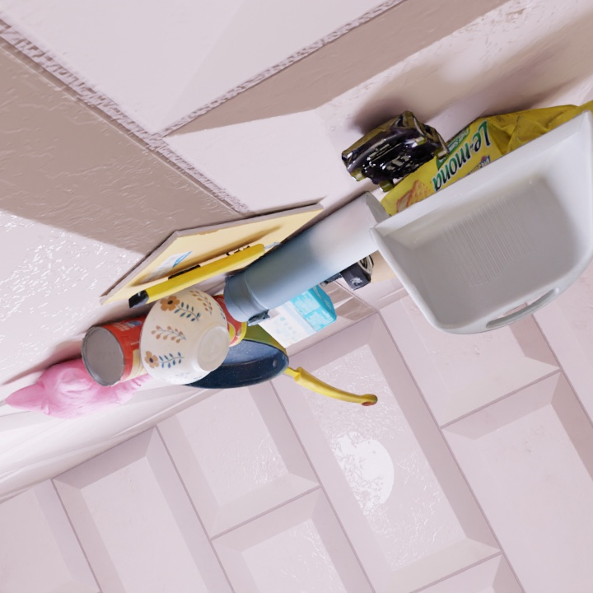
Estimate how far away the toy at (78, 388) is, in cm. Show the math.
Opposite edges: (26, 409), (146, 376)
Actual span parallel to the image plane: about 16.0 cm
Span in the image = sqrt((146 - 26)^2 + (409 - 376)^2) = 124 px
Focal length: about 760 px
Distance from the camera = focal length * actual span / span in the image = 760 * 16.0 / 124 = 98.1 cm
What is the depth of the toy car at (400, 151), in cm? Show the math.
Opposite edges: (354, 178), (434, 128)
Actual span parallel to the image plane: about 8.1 cm
Span in the image = sqrt((434 - 354)^2 + (178 - 128)^2) = 94 px
Distance from the camera = focal length * actual span / span in the image = 760 * 8.1 / 94 = 65.5 cm
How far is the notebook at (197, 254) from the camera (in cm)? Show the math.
Opposite edges: (102, 294), (321, 211)
Actual span parallel to the image plane: about 23.7 cm
Span in the image = sqrt((321 - 102)^2 + (294 - 211)^2) = 234 px
Distance from the camera = focal length * actual span / span in the image = 760 * 23.7 / 234 = 77.0 cm
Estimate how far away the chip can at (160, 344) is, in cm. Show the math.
Opposite edges: (96, 382), (243, 322)
Actual span parallel to the image plane: about 19.4 cm
Span in the image = sqrt((243 - 96)^2 + (382 - 322)^2) = 159 px
Distance from the camera = focal length * actual span / span in the image = 760 * 19.4 / 159 = 92.7 cm
